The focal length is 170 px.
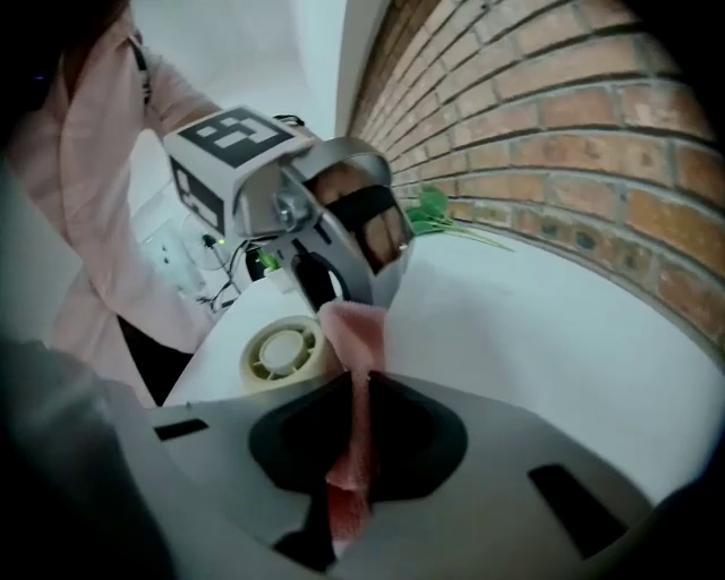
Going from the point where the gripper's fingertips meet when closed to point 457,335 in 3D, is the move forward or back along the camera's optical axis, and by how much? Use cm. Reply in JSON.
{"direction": "forward", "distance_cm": 2.9}

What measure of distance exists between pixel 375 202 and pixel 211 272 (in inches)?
107.81

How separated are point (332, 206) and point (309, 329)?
9.0cm

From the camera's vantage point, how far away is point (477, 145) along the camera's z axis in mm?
247

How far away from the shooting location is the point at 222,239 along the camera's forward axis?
0.119m

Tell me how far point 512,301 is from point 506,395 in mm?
105

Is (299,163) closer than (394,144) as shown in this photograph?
Yes

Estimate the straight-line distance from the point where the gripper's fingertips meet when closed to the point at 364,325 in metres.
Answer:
0.028

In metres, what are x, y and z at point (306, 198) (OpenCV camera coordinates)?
(-0.035, -0.054, 0.096)

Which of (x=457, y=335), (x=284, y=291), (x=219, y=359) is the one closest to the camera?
(x=457, y=335)

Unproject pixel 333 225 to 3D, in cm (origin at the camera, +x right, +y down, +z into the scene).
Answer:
(-1.8, -3.7, 10.2)

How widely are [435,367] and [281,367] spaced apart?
11.4cm

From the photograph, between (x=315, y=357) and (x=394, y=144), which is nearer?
(x=315, y=357)

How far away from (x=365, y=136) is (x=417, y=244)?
3.139ft

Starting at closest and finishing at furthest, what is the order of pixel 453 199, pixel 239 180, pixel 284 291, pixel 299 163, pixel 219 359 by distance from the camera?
pixel 239 180, pixel 299 163, pixel 219 359, pixel 284 291, pixel 453 199

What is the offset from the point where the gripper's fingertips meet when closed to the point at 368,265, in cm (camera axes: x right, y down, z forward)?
(1.1, -6.6, 0.2)

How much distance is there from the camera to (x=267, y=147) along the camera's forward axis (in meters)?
0.082

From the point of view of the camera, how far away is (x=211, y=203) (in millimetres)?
90

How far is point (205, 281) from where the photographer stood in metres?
1.943

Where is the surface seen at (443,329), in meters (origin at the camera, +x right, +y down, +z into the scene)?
(0.075, 0.041, 0.146)

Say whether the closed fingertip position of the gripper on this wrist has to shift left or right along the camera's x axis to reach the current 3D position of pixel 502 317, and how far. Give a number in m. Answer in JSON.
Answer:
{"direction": "right", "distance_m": 0.139}

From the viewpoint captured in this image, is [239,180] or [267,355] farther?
[267,355]

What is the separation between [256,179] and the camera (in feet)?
0.270

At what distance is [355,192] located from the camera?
11.5cm

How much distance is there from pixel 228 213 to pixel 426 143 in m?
0.548

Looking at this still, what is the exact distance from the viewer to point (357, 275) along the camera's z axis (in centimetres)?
11.2

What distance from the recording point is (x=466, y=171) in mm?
312
